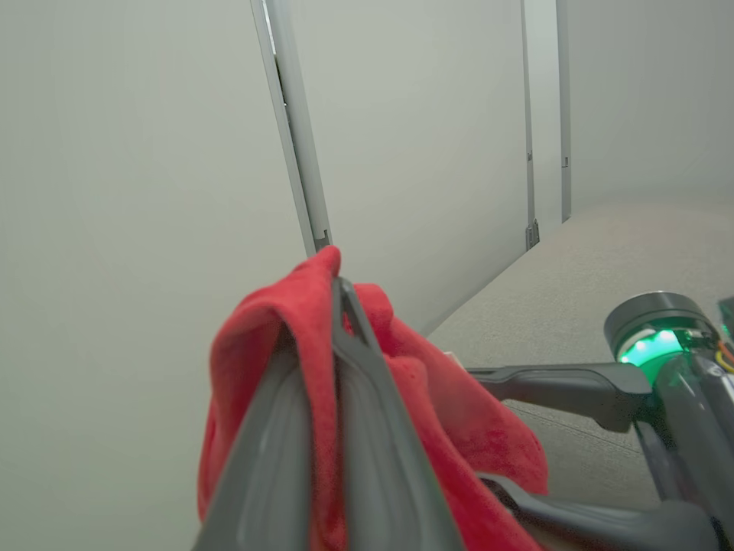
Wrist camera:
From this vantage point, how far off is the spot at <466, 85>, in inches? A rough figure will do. approximately 42in
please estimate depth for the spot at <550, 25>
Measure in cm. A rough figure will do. approximately 115cm
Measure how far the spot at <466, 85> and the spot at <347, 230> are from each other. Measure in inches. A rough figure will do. approximately 24in
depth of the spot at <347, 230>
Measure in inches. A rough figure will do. approximately 32in
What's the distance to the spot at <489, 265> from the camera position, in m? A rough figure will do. approximately 1.34m
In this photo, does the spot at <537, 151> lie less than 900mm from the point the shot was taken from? no
